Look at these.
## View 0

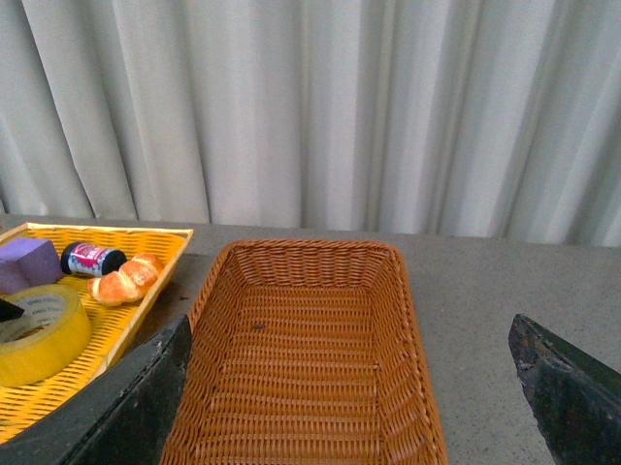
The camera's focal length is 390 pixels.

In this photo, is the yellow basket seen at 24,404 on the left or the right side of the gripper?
left
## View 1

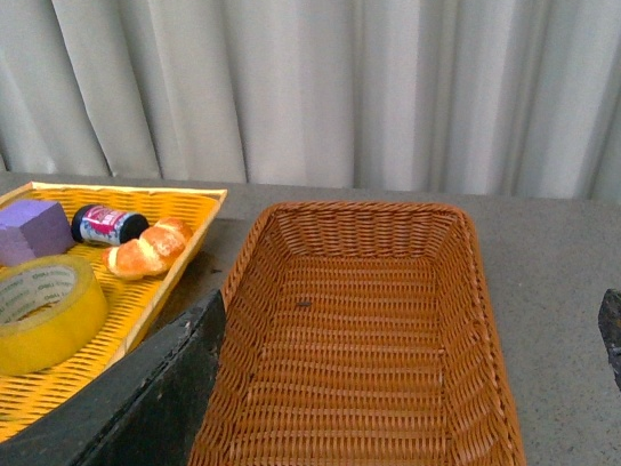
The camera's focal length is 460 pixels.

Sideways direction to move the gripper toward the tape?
left
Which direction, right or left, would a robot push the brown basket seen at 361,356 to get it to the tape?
left
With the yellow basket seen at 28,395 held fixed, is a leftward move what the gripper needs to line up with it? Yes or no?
yes
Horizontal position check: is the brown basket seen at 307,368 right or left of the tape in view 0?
right
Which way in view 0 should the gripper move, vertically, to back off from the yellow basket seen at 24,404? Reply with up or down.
up
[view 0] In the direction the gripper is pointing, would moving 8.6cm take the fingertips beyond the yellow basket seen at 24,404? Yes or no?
no
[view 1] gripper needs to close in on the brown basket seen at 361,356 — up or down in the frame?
down
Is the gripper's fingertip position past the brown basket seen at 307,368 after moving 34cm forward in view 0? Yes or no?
yes
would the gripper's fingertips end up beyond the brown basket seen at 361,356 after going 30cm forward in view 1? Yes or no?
yes
